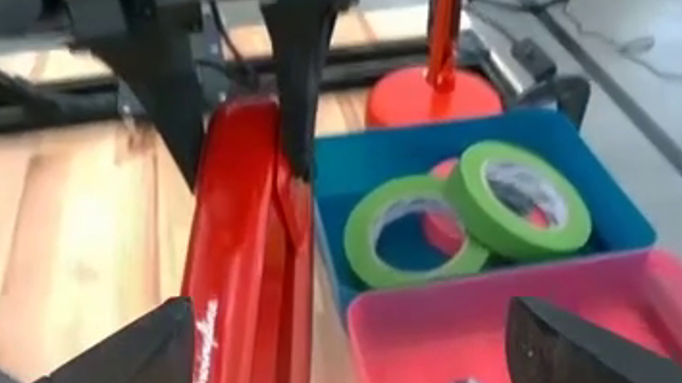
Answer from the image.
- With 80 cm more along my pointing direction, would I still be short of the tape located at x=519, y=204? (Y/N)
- N
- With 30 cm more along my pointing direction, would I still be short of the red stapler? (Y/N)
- N
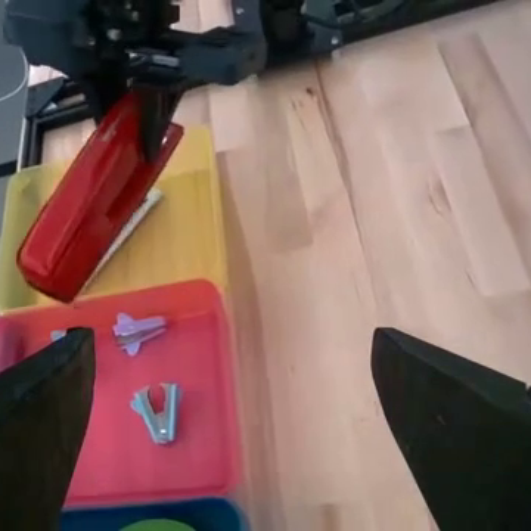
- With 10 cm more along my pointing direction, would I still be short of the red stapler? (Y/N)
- Y
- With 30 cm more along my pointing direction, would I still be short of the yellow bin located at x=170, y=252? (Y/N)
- Y
